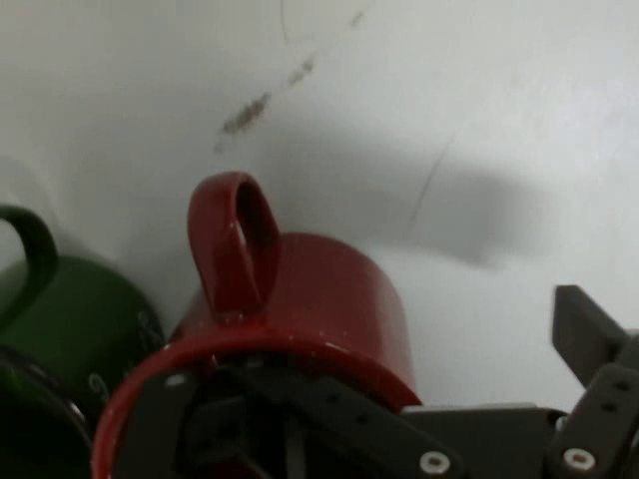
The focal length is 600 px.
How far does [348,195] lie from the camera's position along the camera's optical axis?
230 millimetres

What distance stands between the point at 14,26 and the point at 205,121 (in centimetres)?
7.9

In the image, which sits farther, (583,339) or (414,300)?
(414,300)

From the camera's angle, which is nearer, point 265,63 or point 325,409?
point 325,409

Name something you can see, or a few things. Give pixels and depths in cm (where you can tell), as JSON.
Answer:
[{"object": "red mug", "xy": [330, 309]}, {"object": "dark green mug", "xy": [69, 320], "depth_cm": 19.8}]

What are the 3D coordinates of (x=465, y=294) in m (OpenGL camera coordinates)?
(0.058, -0.023, -0.242)

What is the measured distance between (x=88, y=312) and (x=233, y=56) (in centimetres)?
10.3

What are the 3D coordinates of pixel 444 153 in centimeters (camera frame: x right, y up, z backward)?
(4.6, 3.2, -22.3)

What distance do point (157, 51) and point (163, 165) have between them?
0.135ft

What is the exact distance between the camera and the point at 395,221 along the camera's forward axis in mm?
232

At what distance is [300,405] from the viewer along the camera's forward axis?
114 millimetres

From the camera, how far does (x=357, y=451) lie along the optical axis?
0.100 m

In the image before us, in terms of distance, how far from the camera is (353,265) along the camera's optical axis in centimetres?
21.1

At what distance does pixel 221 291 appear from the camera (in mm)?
145

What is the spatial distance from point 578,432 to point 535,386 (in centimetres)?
16.6

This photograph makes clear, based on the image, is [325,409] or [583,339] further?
[583,339]

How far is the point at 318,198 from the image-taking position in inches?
9.07

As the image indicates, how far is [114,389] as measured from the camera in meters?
0.193
